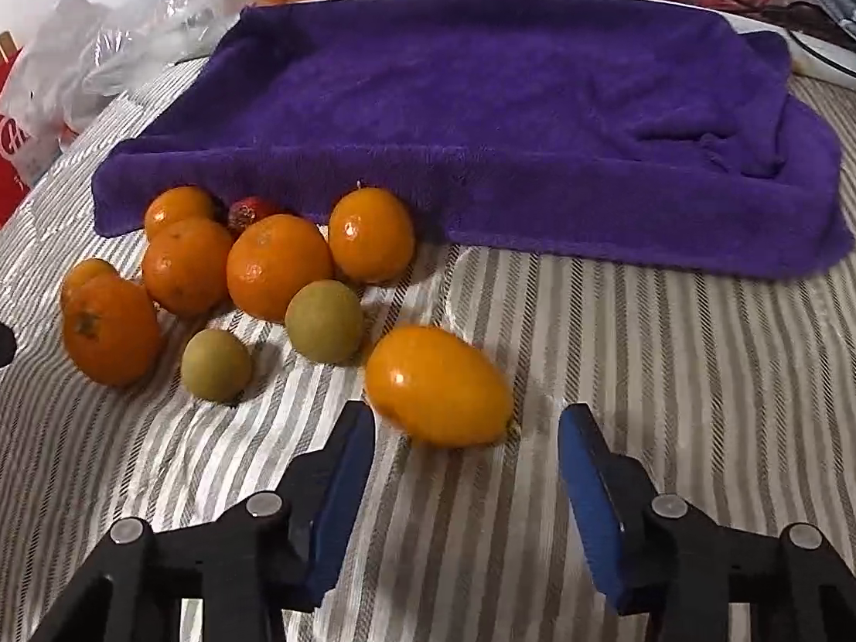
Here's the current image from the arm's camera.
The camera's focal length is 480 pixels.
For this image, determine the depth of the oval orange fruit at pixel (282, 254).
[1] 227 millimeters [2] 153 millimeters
2
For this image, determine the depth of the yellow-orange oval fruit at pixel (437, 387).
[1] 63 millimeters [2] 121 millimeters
2
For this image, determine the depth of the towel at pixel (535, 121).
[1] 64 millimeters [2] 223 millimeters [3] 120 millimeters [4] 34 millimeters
2
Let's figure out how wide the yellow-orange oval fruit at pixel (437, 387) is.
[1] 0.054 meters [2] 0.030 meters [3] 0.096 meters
2
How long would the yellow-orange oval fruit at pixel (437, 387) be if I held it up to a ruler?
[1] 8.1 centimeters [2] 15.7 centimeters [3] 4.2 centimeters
3
